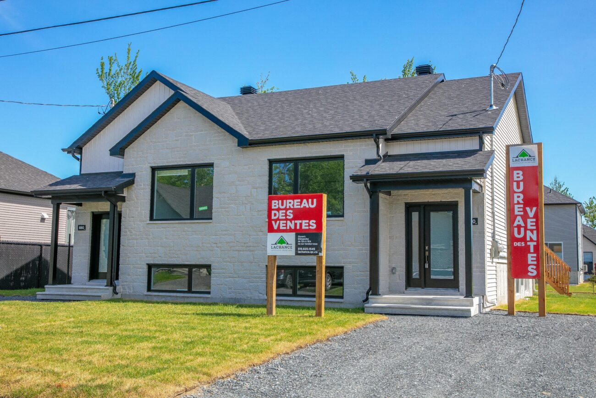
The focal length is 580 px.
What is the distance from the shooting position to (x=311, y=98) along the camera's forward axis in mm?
18578

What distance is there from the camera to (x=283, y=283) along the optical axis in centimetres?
1516

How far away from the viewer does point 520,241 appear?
1291cm

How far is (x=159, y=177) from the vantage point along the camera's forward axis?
1697 centimetres

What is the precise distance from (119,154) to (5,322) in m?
7.32

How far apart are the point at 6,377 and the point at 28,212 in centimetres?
2106

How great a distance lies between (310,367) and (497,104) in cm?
1053

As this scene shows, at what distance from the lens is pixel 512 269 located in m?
12.9

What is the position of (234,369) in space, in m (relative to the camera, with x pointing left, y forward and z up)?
(0.77, 7.02, -2.06)

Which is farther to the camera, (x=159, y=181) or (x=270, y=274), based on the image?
(x=159, y=181)

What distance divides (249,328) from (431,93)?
1059cm

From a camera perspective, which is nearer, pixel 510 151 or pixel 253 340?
pixel 253 340

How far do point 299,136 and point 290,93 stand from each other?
16.9 ft

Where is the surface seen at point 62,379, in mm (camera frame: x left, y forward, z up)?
(2644, 6547, -2029)

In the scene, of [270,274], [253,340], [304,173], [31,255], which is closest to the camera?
[253,340]

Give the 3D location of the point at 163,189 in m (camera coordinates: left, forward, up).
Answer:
(3.89, 16.91, 0.27)

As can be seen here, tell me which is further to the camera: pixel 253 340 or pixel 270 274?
pixel 270 274

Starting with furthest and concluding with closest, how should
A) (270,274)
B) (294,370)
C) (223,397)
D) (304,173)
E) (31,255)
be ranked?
(31,255), (304,173), (270,274), (294,370), (223,397)

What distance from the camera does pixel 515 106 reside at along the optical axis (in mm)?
19125

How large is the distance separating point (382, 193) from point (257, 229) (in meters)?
3.47

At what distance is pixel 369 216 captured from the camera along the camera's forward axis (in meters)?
14.1

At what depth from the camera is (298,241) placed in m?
12.0

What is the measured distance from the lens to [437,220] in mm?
14422
